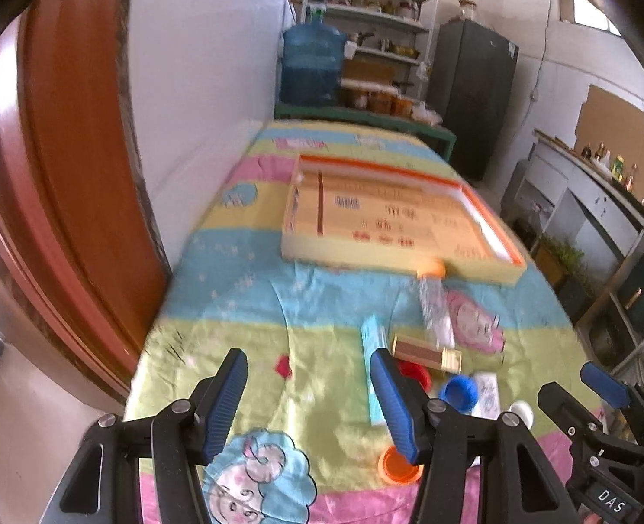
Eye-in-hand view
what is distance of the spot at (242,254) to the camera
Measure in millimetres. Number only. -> 262
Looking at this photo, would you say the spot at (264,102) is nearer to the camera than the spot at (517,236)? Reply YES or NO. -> YES.
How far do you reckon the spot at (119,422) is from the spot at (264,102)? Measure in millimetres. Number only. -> 824
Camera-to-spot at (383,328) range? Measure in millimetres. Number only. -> 213
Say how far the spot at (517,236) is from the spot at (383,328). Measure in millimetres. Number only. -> 1624
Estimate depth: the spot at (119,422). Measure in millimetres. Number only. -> 54
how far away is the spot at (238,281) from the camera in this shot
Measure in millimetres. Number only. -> 234
